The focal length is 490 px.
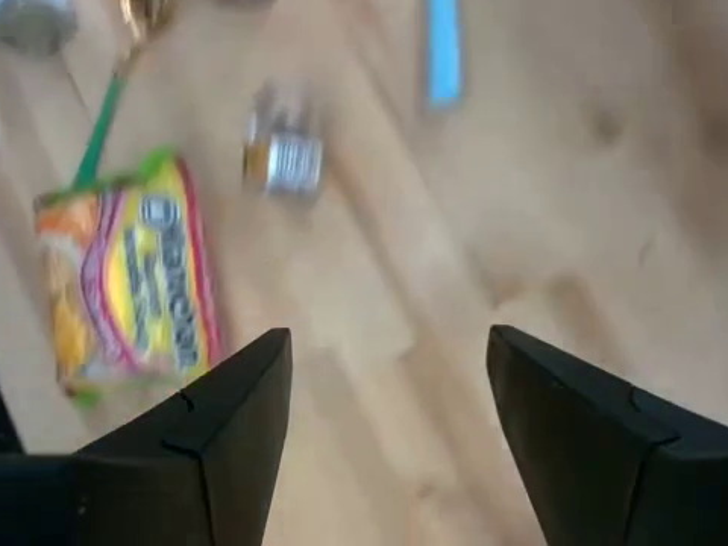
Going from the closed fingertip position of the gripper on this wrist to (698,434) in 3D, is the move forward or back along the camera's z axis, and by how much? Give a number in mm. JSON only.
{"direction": "back", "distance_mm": 47}

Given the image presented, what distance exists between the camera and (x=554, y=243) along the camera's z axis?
0.234 m

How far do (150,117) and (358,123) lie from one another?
0.141 m

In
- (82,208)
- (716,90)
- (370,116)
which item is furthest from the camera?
(82,208)

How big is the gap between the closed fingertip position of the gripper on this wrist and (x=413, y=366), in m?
0.157

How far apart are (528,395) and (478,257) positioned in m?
0.164

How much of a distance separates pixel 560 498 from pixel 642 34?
21.5 centimetres

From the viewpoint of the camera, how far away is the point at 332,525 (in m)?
0.286

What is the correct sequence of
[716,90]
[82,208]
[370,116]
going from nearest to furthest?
[716,90] < [370,116] < [82,208]

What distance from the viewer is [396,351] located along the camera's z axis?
26.5 centimetres

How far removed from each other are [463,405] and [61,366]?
0.232 meters

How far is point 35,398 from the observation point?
0.363 meters

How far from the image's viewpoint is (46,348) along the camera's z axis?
0.355m

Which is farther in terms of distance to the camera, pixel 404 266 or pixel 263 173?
pixel 404 266

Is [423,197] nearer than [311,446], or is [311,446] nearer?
[423,197]

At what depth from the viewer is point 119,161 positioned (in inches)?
12.55

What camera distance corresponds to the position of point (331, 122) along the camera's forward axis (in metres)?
0.267

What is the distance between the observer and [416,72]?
25.0 cm

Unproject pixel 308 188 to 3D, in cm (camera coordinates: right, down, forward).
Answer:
(-3.1, -4.7, 27.4)

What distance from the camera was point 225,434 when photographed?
6.5 cm

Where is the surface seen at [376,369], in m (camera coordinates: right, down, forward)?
(0.007, 0.052, 0.269)

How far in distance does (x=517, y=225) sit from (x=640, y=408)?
17.9cm

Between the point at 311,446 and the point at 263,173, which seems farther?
the point at 311,446

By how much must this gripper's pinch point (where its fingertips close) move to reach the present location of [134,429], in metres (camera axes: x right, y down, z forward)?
(-0.038, 0.003, -0.046)

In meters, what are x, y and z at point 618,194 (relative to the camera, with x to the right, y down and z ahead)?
(0.114, -0.035, 0.224)

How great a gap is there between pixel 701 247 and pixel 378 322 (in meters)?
0.152

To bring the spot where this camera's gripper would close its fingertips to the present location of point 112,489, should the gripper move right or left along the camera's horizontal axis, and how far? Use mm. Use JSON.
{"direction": "left", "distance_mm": 29}
